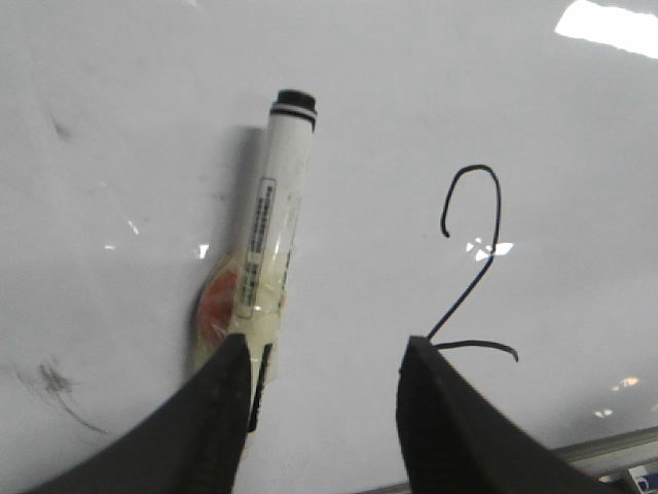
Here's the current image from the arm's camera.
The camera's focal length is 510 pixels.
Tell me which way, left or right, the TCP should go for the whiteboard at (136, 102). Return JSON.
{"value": "left"}
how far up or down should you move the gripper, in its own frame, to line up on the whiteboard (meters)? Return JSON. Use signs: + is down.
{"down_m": -0.052}
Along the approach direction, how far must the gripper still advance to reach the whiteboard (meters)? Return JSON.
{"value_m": 0.068}
